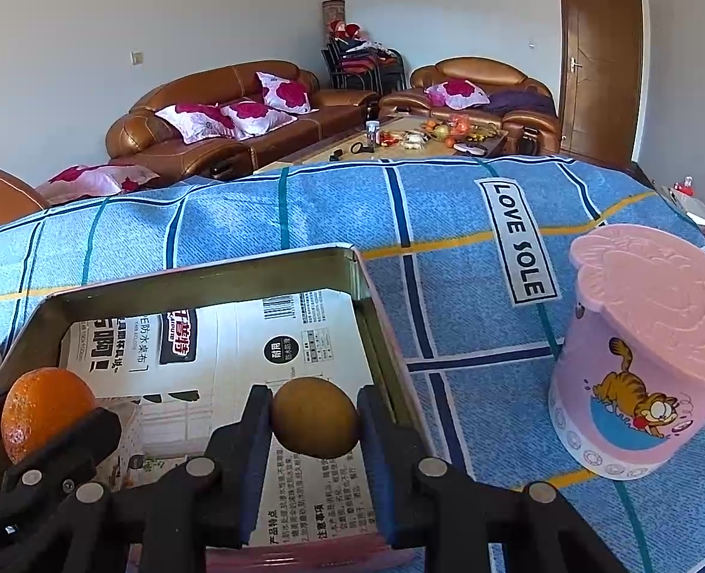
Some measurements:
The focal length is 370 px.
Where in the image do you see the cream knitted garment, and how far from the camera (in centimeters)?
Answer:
Not in this picture
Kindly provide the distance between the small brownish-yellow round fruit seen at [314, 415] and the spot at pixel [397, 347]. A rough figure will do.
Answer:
4 cm
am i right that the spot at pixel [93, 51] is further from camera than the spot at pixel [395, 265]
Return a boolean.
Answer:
True
